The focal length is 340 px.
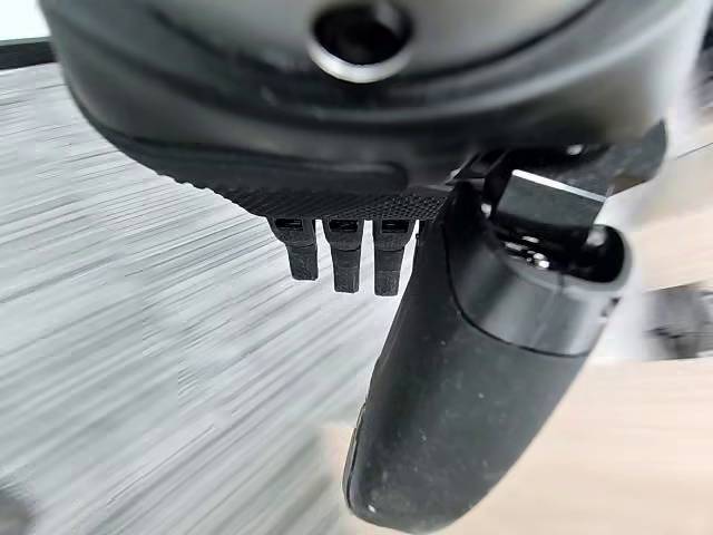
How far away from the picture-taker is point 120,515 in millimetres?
408

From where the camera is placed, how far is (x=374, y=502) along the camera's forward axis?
7.7cm

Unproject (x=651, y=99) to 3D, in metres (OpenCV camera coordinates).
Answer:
(0.035, -0.023, 0.042)

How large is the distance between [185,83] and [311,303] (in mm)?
534

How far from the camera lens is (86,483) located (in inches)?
15.63

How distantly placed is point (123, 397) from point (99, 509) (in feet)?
0.426

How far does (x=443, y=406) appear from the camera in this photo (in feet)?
0.199

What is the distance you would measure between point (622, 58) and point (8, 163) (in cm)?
60.6

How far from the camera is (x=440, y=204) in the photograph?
0.084 meters

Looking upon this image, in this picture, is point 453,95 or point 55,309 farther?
point 55,309

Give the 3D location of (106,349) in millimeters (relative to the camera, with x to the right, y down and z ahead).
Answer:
(-335, 87, 425)

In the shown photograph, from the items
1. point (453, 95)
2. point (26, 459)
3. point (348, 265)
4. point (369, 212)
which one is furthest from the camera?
point (26, 459)

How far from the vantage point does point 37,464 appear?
377mm

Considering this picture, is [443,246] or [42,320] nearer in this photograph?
[443,246]

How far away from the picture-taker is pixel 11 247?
1.293 ft

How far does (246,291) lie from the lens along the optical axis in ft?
1.701

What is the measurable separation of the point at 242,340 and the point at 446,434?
0.493 metres

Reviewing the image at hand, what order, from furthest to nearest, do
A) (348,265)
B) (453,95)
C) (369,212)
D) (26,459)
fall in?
(26,459) > (348,265) > (369,212) > (453,95)

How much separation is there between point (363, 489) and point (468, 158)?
0.074m

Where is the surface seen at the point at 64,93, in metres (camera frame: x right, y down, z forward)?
(-0.404, -0.245, 0.437)

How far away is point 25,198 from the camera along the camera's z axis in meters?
0.406

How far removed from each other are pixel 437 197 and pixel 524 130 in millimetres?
35

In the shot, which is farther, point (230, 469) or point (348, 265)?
point (230, 469)
